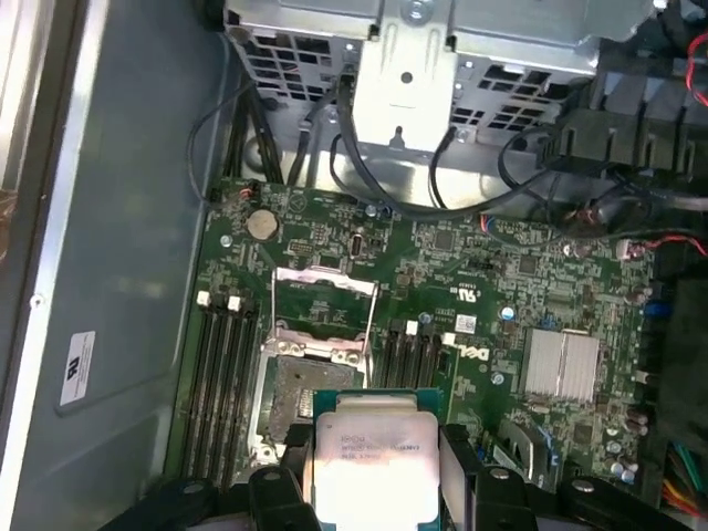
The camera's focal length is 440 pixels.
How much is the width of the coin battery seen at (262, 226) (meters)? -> 0.021 meters.
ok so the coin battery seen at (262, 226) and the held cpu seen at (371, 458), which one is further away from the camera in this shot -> The coin battery.
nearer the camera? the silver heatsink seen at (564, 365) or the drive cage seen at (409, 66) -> The drive cage.
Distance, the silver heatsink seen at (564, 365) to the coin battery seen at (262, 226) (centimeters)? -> 21.8 centimeters.
